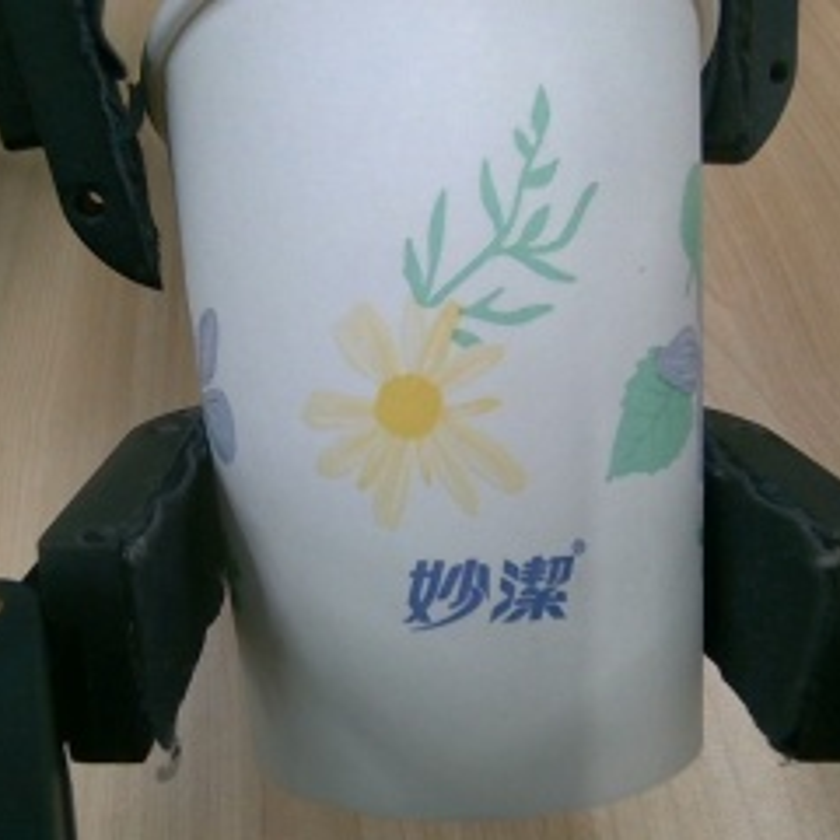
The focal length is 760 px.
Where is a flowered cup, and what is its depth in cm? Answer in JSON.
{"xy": [435, 148], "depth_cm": 6.8}
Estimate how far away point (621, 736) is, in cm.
7.9
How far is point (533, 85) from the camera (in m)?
0.067
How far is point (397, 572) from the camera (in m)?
0.075
